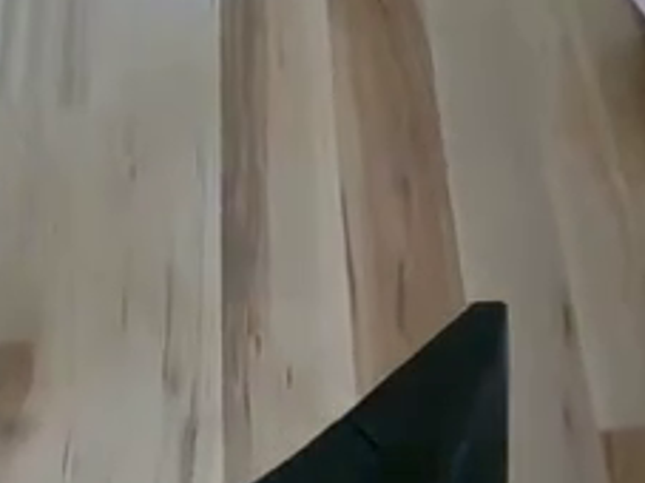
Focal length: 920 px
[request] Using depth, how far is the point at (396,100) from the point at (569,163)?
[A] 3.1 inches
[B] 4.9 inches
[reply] A
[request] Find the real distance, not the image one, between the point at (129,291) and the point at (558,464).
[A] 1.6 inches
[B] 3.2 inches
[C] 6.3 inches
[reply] C
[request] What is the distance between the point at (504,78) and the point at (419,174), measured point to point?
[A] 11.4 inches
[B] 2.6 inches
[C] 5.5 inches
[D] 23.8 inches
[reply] B
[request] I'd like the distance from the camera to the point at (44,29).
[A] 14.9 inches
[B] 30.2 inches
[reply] A
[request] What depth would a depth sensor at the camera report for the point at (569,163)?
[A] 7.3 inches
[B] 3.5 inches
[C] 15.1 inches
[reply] C
